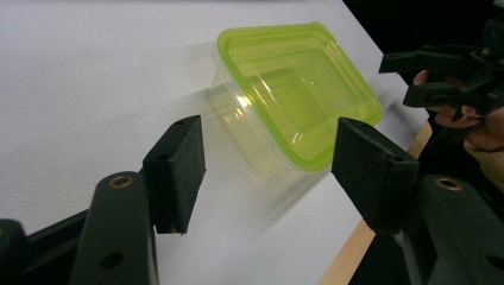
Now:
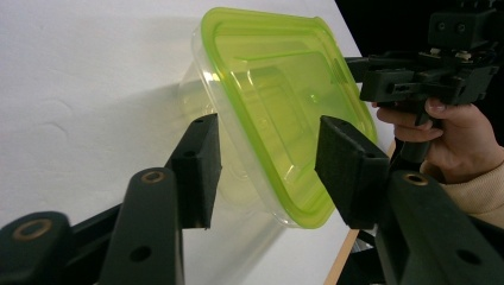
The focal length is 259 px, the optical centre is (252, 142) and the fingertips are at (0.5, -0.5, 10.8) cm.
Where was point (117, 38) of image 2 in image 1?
[166, 61]
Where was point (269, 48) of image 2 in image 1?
[273, 52]
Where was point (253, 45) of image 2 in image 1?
[260, 50]
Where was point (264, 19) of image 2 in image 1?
[265, 32]
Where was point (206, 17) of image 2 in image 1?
[219, 37]
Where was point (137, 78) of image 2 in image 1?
[181, 86]
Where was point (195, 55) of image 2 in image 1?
[217, 66]
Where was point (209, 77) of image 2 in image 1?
[229, 80]
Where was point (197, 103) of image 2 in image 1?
[224, 101]
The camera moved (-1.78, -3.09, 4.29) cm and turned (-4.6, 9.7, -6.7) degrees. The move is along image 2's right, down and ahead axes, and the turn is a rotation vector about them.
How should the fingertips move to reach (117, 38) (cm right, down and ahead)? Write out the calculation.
Same point in image 1: (166, 61)
Lens distortion: small
Corrected for the turn = (166, 61) rotated by (4.6, -9.7, 6.7) degrees = (123, 17)
Shift in y = 17 - 38 = -21 px
Pixels from centre = 17 - 142 = -125 px
Depth = (focal length · move down - pixels from centre · move ahead) / shift = (259 · (-3.09) - (-125) · 4.29) / (-21) = (-800.31 - (-536.25)) / (-21) = -264.06 / (-21) = 12.6 cm
Right of the camera = (x - centre x) · depth / focal length = (117 - 252) · 12.6 / 259 = -6.6 cm
Down from the camera = (y - centre y) · depth / focal length = (38 - 142) · 12.6 / 259 = -5.1 cm
From the fingertips = (right, down, depth) - fingertips = (-6.6, -5.1, 12.6) - (0.5, -0.5, 10.8) = (-7.1, -4.6, 1.8) cm
Is that point where the fingertips would close? no
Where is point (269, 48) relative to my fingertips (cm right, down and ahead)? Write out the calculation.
Same point in image 1: (273, 52)
Lens distortion: small
Corrected for the turn = (273, 52) rotated by (4.6, -9.7, 6.7) degrees = (241, 29)
Shift in x = 241 - 269 = -28 px
Pixels from centre = 241 - 252 = -11 px
Depth = (focal length · move right - pixels from centre · move ahead) / shift = (259 · (-1.78) - (-11) · 4.29) / (-28) = (-461.02 - (-47.19)) / (-28) = -413.83 / (-28) = 14.8 cm
Right of the camera = (x - centre x) · depth / focal length = (269 - 252) · 14.8 / 259 = 1.0 cm
Down from the camera = (y - centre y) · depth / focal length = (48 - 142) · 14.8 / 259 = -5.4 cm
From the fingertips = (right, down, depth) - fingertips = (1.0, -5.4, 14.8) - (0.5, -0.5, 10.8) = (0.5, -4.9, 4.0) cm
Is that point where the fingertips would close? no
